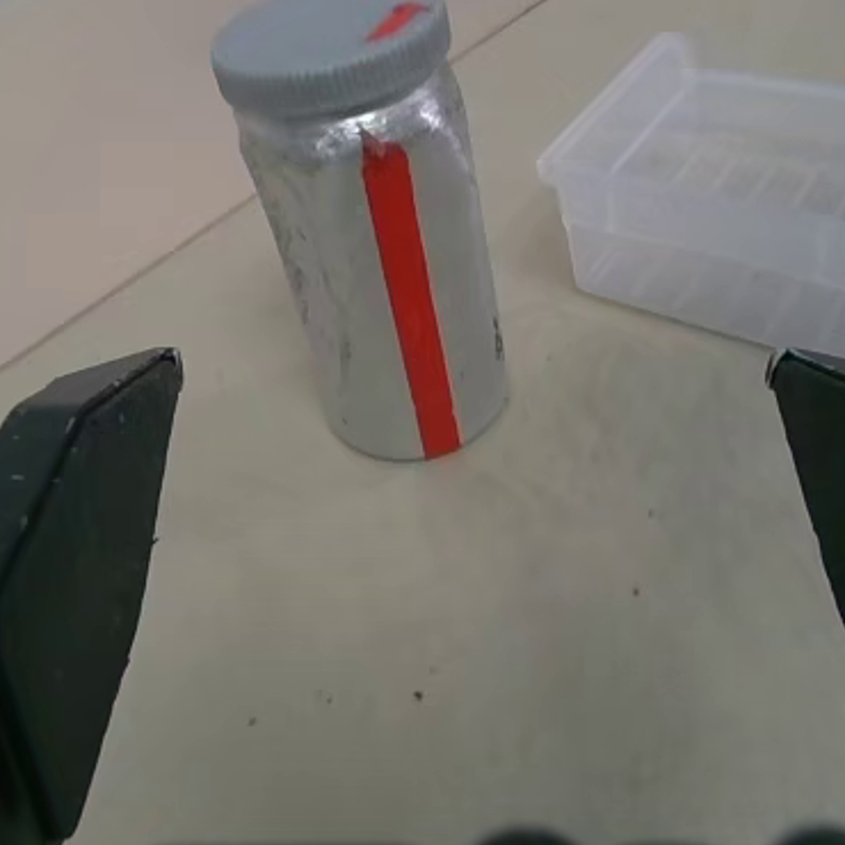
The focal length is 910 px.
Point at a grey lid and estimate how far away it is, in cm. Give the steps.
Position in the image: (330, 42)
Edges: (212, 72), (447, 25)
Span in the image = √((447 − 212)² + (72 − 25)²) = 240 px
Actual span ≈ 5.0 cm
Distance = focal length × actual span / span in the image = 910 × 5.0 / 240 = 19.0 cm
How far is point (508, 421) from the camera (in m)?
0.25
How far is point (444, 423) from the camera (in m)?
0.24
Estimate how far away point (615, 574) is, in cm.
20.8
